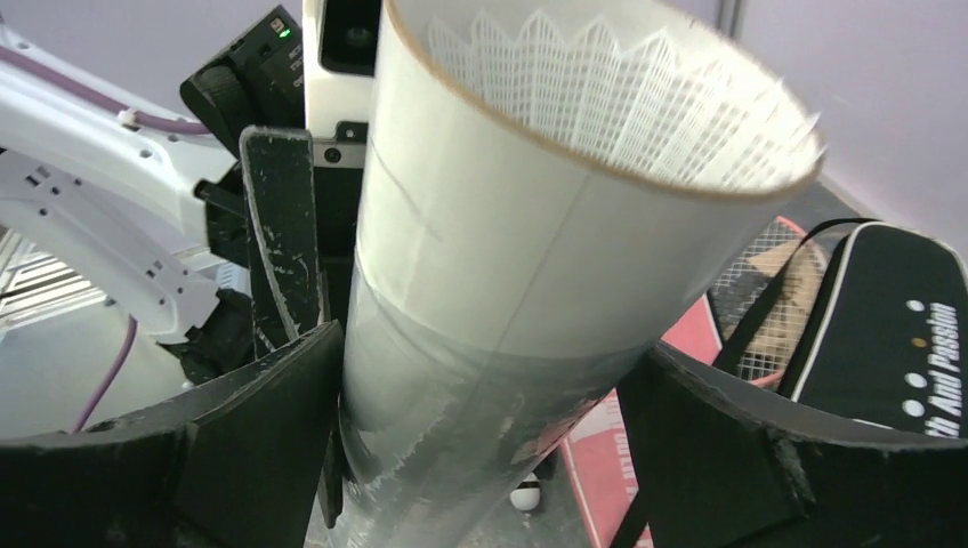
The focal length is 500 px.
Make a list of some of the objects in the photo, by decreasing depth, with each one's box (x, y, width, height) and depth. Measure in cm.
1. badminton racket: [709, 217, 119, 171]; 45.5 cm
2. white shuttlecock: [427, 9, 396, 183]; 9.4 cm

